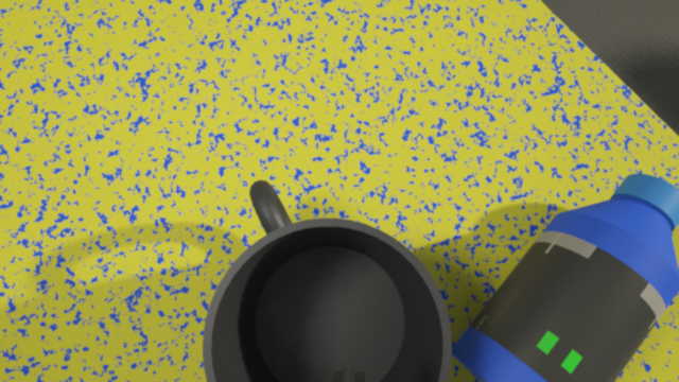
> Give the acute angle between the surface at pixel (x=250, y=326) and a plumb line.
7°.
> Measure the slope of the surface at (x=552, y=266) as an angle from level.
53°.
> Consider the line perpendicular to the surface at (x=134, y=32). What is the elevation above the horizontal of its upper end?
90°.
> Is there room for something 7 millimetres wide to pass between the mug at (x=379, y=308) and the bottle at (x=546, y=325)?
Yep.
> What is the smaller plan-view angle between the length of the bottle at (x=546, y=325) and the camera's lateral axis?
49°.
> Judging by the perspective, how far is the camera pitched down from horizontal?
80°.
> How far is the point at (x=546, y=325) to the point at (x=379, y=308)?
80 millimetres.
